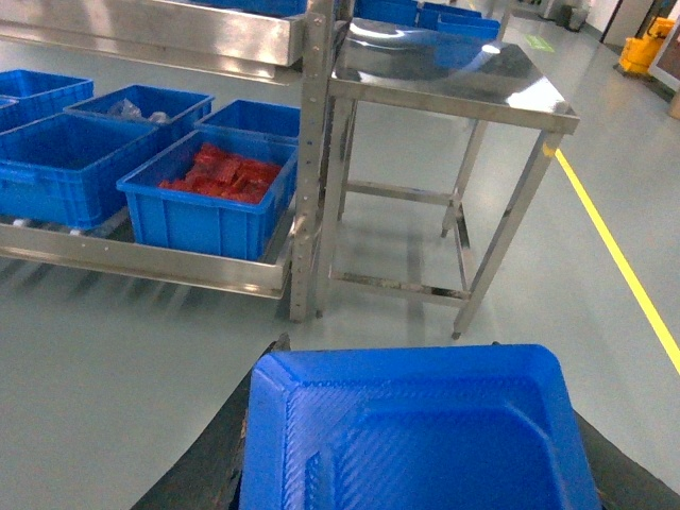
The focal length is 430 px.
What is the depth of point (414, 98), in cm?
92.1
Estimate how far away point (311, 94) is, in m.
0.90
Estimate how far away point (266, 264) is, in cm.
105.7
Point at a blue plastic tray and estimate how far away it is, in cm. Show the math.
Pixel: (414, 436)
Opposite edges: (249, 427), (577, 427)
Apparent size = 577 - 249 = 328 px
Physical size ~ 4.9 cm
Depth = focal length * physical size / apparent size = 430 * 4.9 / 328 = 6.4 cm
